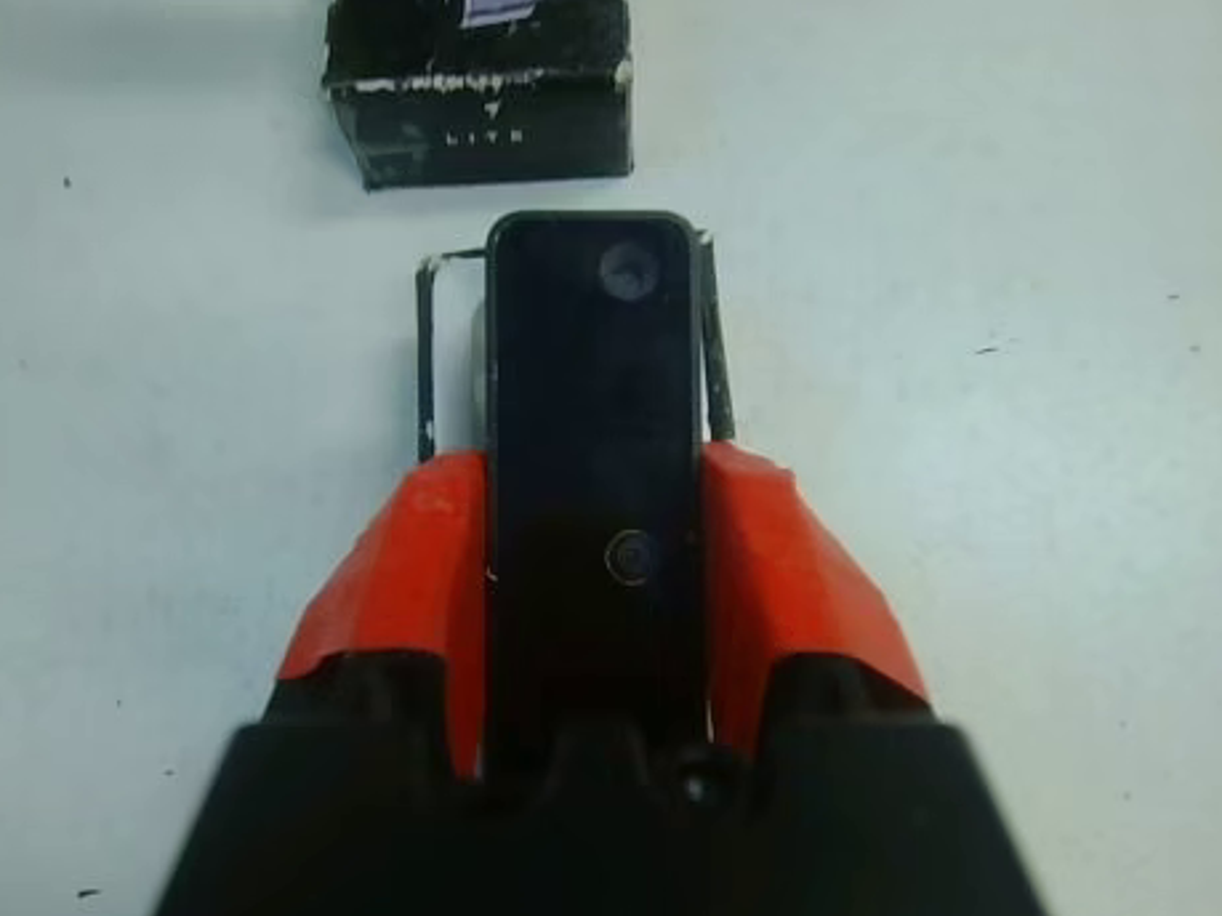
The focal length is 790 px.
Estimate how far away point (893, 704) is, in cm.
7.5
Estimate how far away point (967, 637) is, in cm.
13.1
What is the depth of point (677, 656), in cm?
11.0
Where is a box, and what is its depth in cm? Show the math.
Pixel: (475, 35)
Edges: (328, 18), (626, 18)
Apparent size = 626 - 328 = 298 px
Actual size ~ 5.2 cm
Distance from the camera = focal length * actual size / apparent size = 790 * 5.2 / 298 = 13.8 cm
